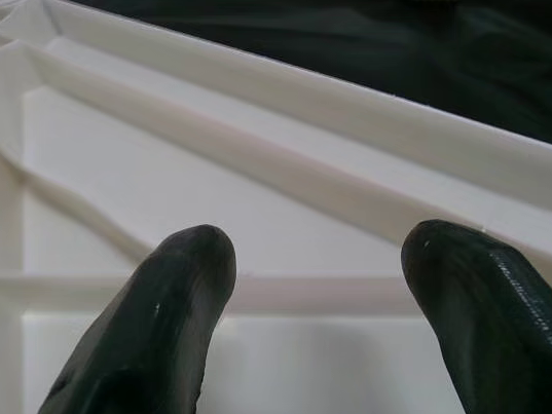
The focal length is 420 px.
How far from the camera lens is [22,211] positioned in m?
0.190

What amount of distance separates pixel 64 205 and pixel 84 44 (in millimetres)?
131

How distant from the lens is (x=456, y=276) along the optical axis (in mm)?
74

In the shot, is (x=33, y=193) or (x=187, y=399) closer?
(x=187, y=399)

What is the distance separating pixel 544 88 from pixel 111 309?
0.799 feet

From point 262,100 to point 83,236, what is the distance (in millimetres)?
105

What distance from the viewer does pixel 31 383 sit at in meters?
0.133

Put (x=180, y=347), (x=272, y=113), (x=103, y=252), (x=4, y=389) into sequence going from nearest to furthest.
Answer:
1. (x=180, y=347)
2. (x=4, y=389)
3. (x=103, y=252)
4. (x=272, y=113)

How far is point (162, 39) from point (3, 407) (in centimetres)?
18.6

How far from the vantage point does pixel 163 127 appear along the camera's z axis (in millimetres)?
211

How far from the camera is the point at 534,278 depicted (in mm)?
64

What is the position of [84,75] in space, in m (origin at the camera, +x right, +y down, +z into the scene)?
(-0.106, -0.073, 0.235)

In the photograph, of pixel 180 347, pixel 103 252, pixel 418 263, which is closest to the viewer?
pixel 180 347

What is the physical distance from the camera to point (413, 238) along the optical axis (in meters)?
0.096

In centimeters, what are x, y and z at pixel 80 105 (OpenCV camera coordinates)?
(-11.0, -5.7, 23.8)

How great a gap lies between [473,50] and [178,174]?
19.1cm

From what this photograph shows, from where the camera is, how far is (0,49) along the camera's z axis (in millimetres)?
237

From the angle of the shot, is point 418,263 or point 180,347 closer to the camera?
point 180,347

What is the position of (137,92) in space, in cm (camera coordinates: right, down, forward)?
(-7.2, -5.9, 22.0)

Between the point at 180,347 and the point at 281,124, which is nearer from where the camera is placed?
the point at 180,347

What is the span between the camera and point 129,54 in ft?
0.818

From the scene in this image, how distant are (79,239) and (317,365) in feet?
0.369

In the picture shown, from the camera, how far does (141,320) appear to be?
0.198ft
